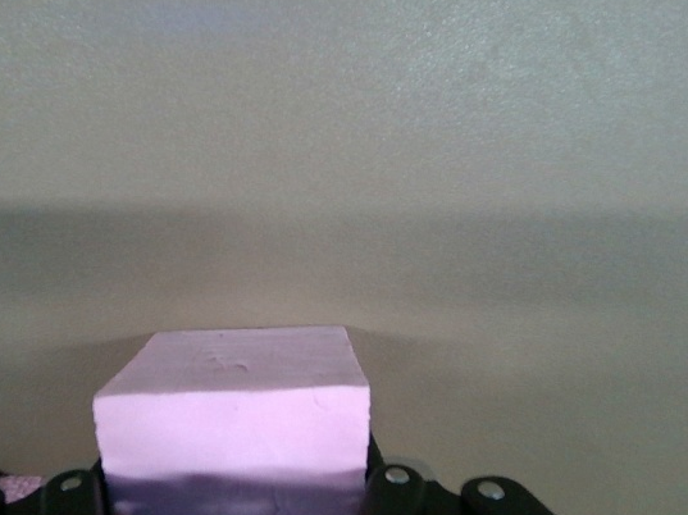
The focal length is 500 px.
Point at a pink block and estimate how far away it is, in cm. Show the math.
Location: (233, 431)
Edges: (98, 438), (368, 438)
Size in pixels = 368 − 98 = 270 px
Real size ≈ 6.2 cm
Distance = focal length × real size ÷ size in pixels = 500 × 6.2 ÷ 270 = 11.5 cm
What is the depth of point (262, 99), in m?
0.151
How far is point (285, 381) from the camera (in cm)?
11.6
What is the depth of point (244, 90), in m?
0.151
